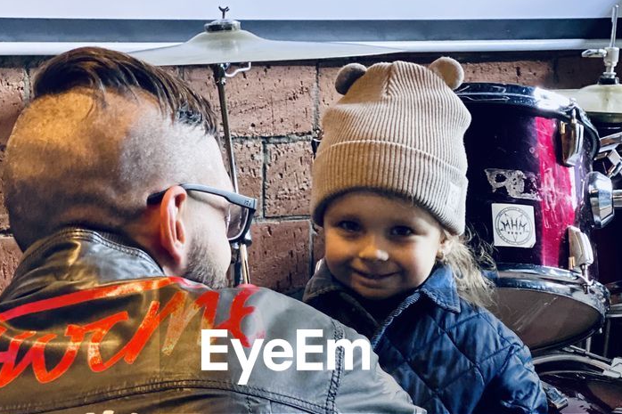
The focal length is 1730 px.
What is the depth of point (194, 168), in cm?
178.8
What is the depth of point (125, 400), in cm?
156.1
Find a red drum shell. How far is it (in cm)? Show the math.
Pixel: (533, 207)
Endpoints: (512, 85), (556, 343)
Apparent size = sqrt((556 - 512)**2 + (343 - 85)**2) = 262 px
Actual size ~ 35.2 cm
Depth = focal length * actual size / apparent size = 1730 * 35.2 / 262 = 232.4 cm
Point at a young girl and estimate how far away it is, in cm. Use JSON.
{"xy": [427, 272], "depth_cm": 213.1}
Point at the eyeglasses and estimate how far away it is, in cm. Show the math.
Pixel: (233, 212)
Endpoints: (152, 191), (251, 220)
Apparent size = sqrt((251 - 152)**2 + (220 - 191)**2) = 103 px
Actual size ~ 11.2 cm
Depth = focal length * actual size / apparent size = 1730 * 11.2 / 103 = 188.1 cm
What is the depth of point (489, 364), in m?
2.104
